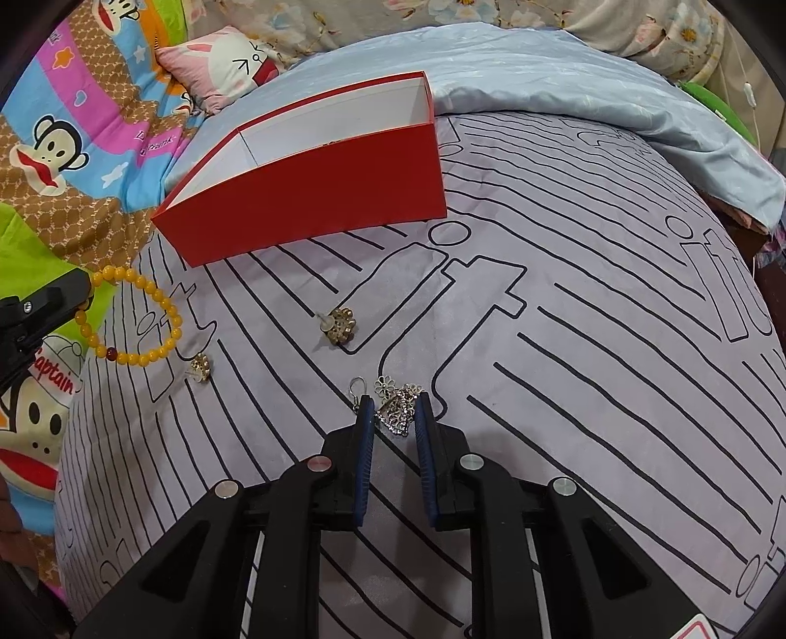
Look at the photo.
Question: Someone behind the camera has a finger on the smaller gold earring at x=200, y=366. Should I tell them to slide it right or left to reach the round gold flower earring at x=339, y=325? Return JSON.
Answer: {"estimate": "right"}

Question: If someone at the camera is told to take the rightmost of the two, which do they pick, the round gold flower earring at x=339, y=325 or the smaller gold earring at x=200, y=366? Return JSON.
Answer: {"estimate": "the round gold flower earring"}

